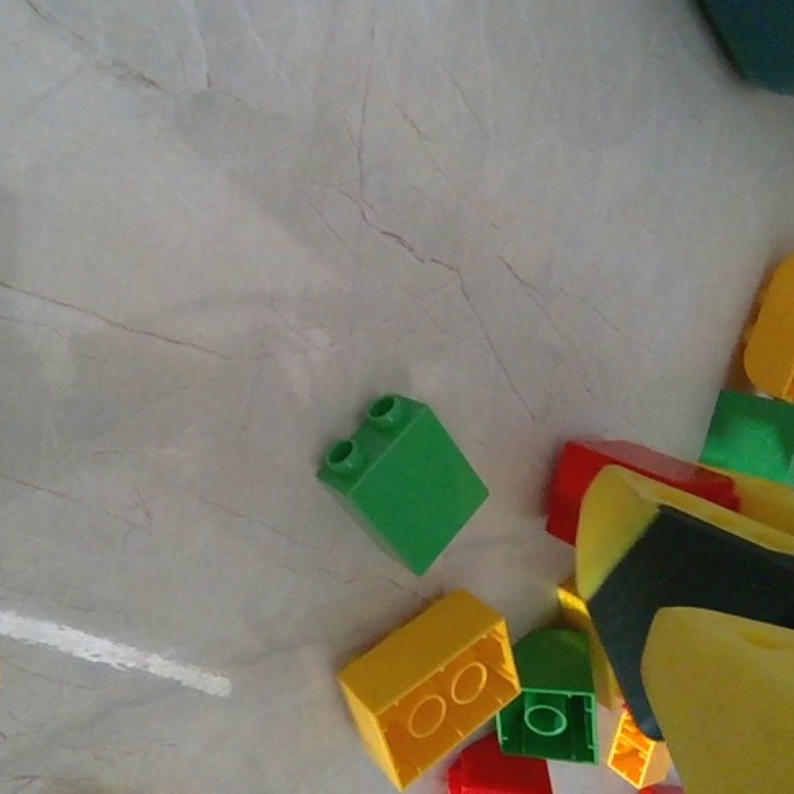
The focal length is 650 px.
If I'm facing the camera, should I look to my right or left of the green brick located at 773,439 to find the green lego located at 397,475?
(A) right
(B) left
(A)

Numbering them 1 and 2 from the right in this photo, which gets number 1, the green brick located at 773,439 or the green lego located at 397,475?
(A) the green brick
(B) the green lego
(A)

